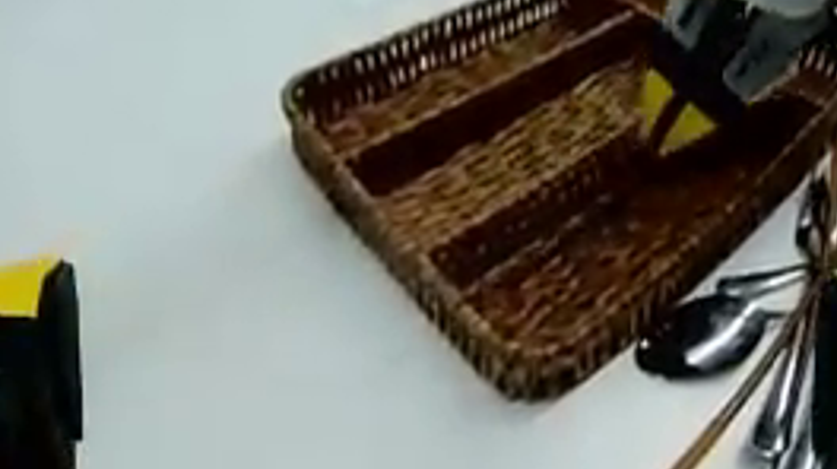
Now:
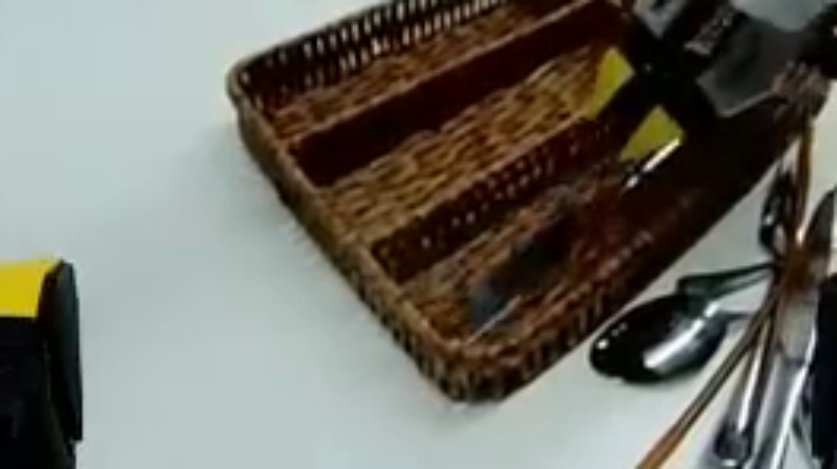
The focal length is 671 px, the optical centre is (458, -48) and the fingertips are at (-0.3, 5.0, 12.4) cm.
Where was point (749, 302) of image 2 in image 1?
[786, 302]
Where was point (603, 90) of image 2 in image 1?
[650, 102]
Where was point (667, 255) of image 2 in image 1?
[713, 257]
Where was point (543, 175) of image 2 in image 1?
[592, 184]
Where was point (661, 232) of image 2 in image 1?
[706, 236]
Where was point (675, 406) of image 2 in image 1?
[716, 401]
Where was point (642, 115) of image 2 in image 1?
[674, 117]
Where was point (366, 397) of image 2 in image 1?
[420, 398]
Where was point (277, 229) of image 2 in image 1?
[333, 239]
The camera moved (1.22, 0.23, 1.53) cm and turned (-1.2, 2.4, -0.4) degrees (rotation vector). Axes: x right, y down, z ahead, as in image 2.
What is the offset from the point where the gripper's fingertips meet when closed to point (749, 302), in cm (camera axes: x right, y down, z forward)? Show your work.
Same point in image 1: (786, 302)
Lens distortion: too large to triangulate
Depth by eye ≈ 29.0 cm
Right of the camera ≈ 15.1 cm
Down from the camera ≈ 18.2 cm
Offset = (right, down, depth) - fingertips = (15.1, 18.2, 29.0) - (-0.3, 5.0, 12.4) = (15.4, 13.2, 16.6) cm
Is that point where the fingertips would close? no
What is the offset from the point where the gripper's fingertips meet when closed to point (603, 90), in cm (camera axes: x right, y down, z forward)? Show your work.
Same point in image 1: (650, 102)
Lens distortion: too large to triangulate
Depth by eye ≈ 35.9 cm
Right of the camera ≈ 8.0 cm
Down from the camera ≈ 7.6 cm
Offset = (right, down, depth) - fingertips = (8.0, 7.6, 35.9) - (-0.3, 5.0, 12.4) = (8.3, 2.6, 23.5) cm
Is that point where the fingertips would close? no
